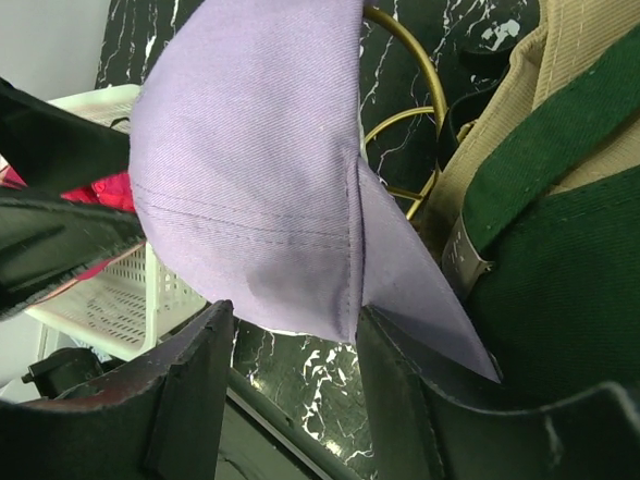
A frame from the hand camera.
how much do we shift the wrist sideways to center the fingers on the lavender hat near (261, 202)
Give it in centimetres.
Left: 0.9 cm.
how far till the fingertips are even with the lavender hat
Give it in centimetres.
1.7 cm.
